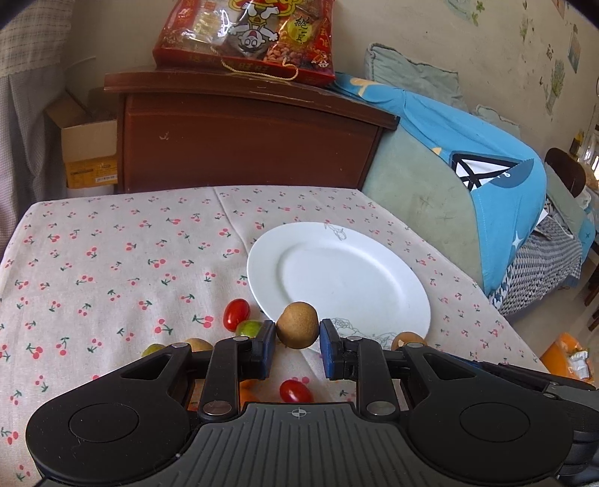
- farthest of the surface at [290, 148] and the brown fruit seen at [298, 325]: The surface at [290, 148]
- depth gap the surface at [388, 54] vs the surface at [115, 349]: 41.6 cm
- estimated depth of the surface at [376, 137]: 48.3 cm
